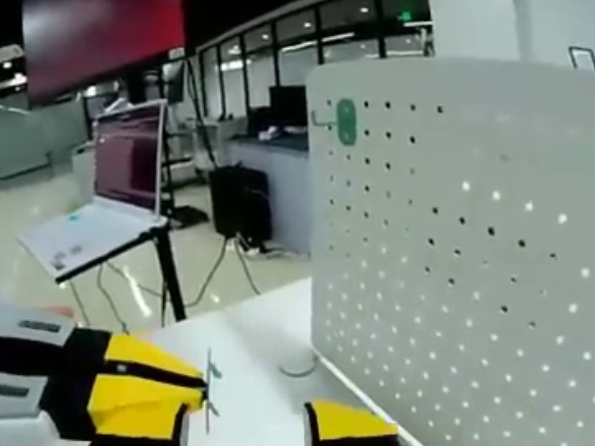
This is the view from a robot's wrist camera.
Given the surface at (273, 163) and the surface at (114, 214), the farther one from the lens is the surface at (273, 163).
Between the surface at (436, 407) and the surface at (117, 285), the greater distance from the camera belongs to the surface at (117, 285).
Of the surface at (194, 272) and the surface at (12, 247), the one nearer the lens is the surface at (194, 272).
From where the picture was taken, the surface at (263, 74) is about 4.94 m away.
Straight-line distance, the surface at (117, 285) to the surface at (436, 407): 2.44 m.
